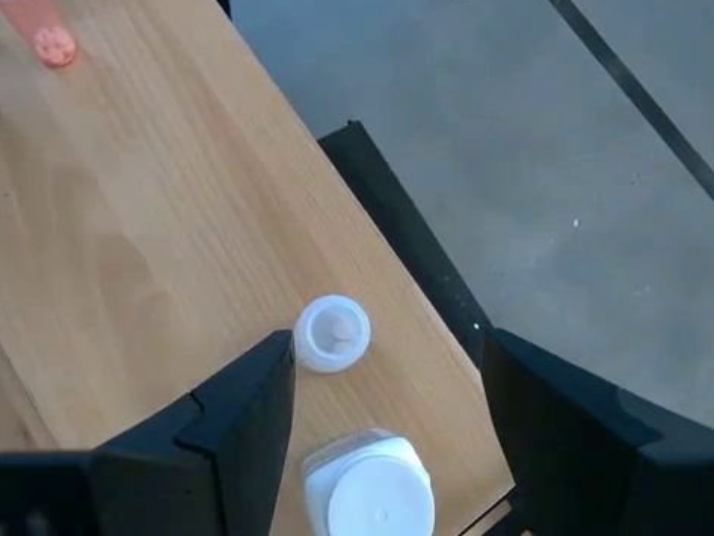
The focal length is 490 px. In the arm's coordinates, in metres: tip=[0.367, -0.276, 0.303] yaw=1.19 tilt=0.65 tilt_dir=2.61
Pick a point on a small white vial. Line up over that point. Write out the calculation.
Small white vial: pixel (331, 332)
Going straight down, the gripper lands at: (334, 385)
Offset right in the image ~ -0.006 m
Offset up in the image ~ 0.018 m
Image right, in the arm's axes = (cos(yaw), sin(yaw)) = (cos(1.19), sin(1.19)) = (0.372, 0.928)
Image up, in the arm's axes = (-sin(yaw), cos(yaw)) = (-0.928, 0.372)
Move = offset right * image right + offset up * image up = -0.006 * (0.372, 0.928) + 0.018 * (-0.928, 0.372) = (-0.019, 0.001) m
Target = tip + move = (0.367, -0.276) + (-0.019, 0.001) = (0.348, -0.275) m
Length of the move = sqrt((-0.019)**2 + 0.001**2) = 0.019 m
Already lined up (within 0.02 m)? 0.019 < 0.02, so yes
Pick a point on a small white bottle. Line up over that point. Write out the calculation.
Small white bottle: pixel (367, 491)
Going straight down, the gripper lands at: (334, 385)
Offset right in the image ~ 0.006 m
Offset up in the image ~ -0.041 m
Image right, in the arm's axes = (cos(yaw), sin(yaw)) = (cos(1.19), sin(1.19)) = (0.372, 0.928)
Image up, in the arm's axes = (-sin(yaw), cos(yaw)) = (-0.928, 0.372)
Move = offset right * image right + offset up * image up = 0.006 * (0.372, 0.928) + (-0.041) * (-0.928, 0.372) = (0.040, -0.010) m
Target = tip + move = (0.367, -0.276) + (0.040, -0.010) = (0.407, -0.286) m
Length of the move = sqrt(0.040**2 + (-0.010)**2) = 0.041 m
Already lined up (within 0.02 m)? 0.041 >= 0.02, so no
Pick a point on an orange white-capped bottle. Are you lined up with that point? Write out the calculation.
Orange white-capped bottle: pixel (53, 46)
Going straight down, the gripper lands at: (334, 385)
Offset right in the image ~ -0.164 m
Offset up in the image ~ 0.186 m
Image right, in the arm's axes = (cos(yaw), sin(yaw)) = (cos(1.19), sin(1.19)) = (0.372, 0.928)
Image up, in the arm's axes = (-sin(yaw), cos(yaw)) = (-0.928, 0.372)
Move = offset right * image right + offset up * image up = -0.164 * (0.372, 0.928) + 0.186 * (-0.928, 0.372) = (-0.234, -0.083) m
Target = tip + move = (0.367, -0.276) + (-0.234, -0.083) = (0.133, -0.359) m
Length of the move = sqrt((-0.234)**2 + (-0.083)**2) = 0.248 m
Lined up (within 0.02 m)? 0.248 >= 0.02, so no
